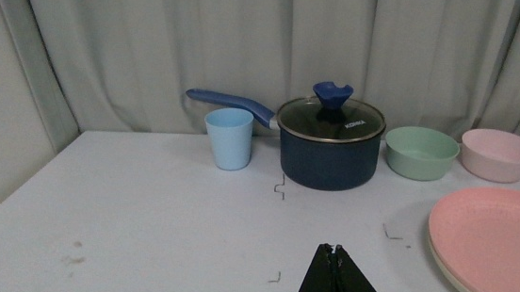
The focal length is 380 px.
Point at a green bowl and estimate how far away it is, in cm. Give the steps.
Position in the image: (434, 148)
Edges: (387, 153), (458, 153)
Apparent size = 458 − 387 = 71 px
Physical size ≈ 11.5 cm
Depth = focal length × physical size / apparent size = 380 × 11.5 / 71 = 61.5 cm
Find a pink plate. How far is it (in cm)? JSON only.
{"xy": [511, 248], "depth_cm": 46.4}
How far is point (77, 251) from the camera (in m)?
0.462
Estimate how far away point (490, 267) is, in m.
0.434
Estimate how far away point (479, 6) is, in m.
0.571
